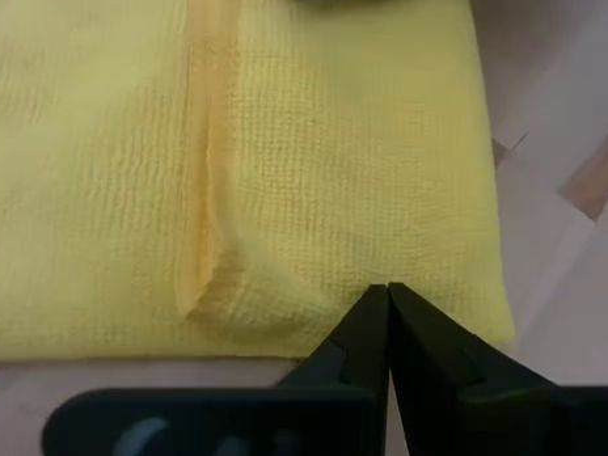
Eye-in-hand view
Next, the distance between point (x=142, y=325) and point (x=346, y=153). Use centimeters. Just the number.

6.8

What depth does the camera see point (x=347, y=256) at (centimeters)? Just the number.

10.8

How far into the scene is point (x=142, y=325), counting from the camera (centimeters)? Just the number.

10.5

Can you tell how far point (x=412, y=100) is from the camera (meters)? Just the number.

0.124

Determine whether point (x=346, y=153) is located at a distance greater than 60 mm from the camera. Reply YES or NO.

YES

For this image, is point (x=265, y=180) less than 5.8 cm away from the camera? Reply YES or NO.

NO

